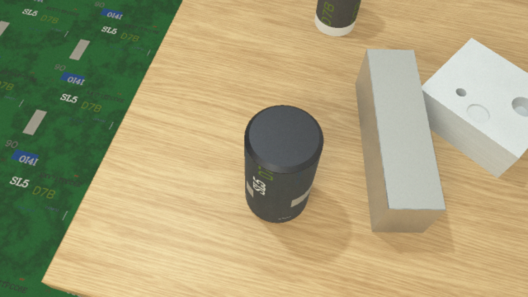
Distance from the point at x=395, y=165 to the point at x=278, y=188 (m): 0.121 metres
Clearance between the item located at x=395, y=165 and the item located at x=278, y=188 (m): 0.064 metres
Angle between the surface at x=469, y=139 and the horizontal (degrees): 90 degrees
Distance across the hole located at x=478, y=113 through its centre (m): 0.025 metres
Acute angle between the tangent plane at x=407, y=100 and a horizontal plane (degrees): 0 degrees
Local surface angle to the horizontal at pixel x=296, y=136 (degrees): 0 degrees
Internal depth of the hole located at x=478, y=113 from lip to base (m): 0.003 metres
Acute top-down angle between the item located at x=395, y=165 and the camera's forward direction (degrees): 2 degrees
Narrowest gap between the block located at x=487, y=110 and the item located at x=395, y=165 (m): 0.005 metres
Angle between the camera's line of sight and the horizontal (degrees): 61 degrees
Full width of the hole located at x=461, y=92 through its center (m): 0.012 metres
